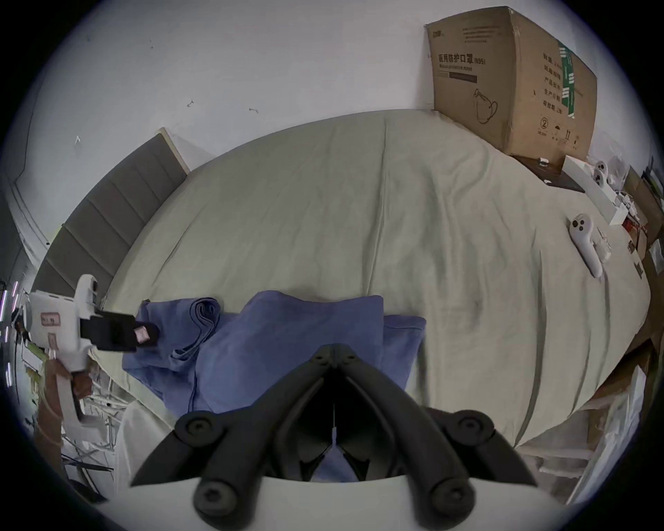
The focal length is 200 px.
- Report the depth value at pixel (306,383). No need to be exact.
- I'd say 3 inches.
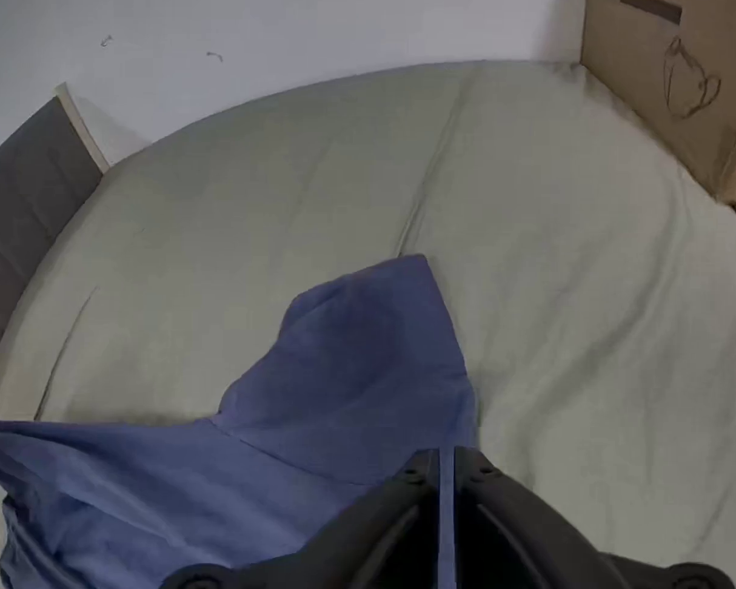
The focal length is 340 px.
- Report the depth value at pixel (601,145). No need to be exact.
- I'd say 15 inches.
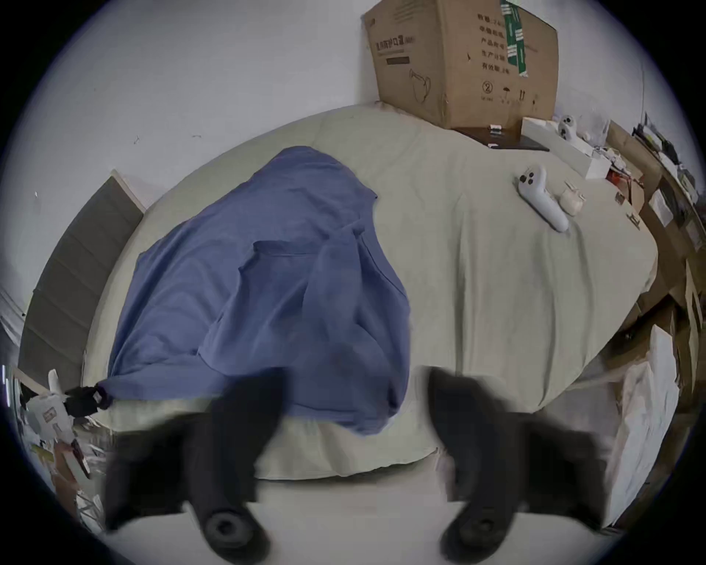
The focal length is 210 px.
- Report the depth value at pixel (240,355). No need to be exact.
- I'd say 8 inches.
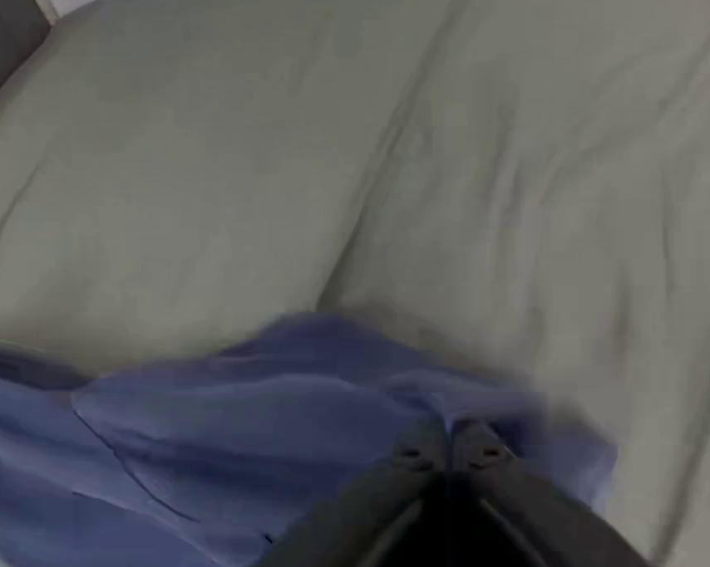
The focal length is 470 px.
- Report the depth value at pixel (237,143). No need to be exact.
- I'd say 17 inches.
